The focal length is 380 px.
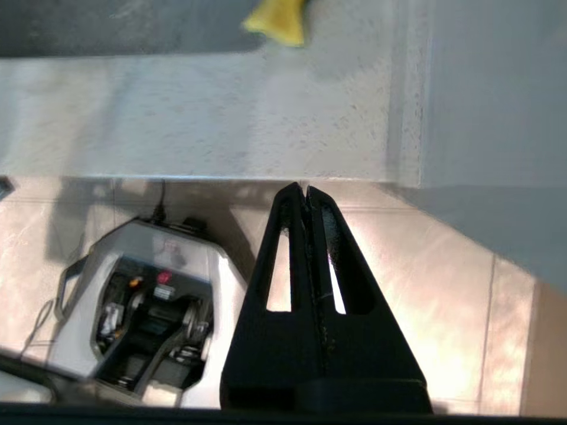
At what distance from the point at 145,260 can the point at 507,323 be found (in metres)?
1.179

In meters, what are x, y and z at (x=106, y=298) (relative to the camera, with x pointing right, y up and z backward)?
(-0.523, -0.256, -1.095)

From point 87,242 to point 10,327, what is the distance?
0.473m

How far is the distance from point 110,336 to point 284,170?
1.007 meters

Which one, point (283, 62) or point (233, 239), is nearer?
point (283, 62)

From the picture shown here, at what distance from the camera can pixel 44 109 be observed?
0.326 meters

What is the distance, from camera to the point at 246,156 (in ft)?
1.035

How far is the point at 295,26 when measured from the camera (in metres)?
0.288

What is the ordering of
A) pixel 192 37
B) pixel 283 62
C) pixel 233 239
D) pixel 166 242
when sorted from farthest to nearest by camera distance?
pixel 233 239 → pixel 166 242 → pixel 192 37 → pixel 283 62

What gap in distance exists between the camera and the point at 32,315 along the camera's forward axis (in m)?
1.370

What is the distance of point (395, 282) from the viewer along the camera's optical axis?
4.239ft

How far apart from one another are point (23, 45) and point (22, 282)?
110.8 cm

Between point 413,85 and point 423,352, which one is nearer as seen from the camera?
point 413,85

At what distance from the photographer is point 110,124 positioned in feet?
1.055

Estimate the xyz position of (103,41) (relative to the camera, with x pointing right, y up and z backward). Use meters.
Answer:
(-0.270, 0.257, -0.556)

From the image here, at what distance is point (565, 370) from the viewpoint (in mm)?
1120

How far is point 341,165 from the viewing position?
309 millimetres

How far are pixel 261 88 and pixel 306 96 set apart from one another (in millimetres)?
37

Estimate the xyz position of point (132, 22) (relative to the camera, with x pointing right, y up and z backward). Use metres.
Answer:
(-0.223, 0.281, -0.548)

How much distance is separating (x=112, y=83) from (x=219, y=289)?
31.76 inches

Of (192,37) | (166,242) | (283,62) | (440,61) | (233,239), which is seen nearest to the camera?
(440,61)

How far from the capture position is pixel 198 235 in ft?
4.169

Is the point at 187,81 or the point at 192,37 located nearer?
the point at 187,81
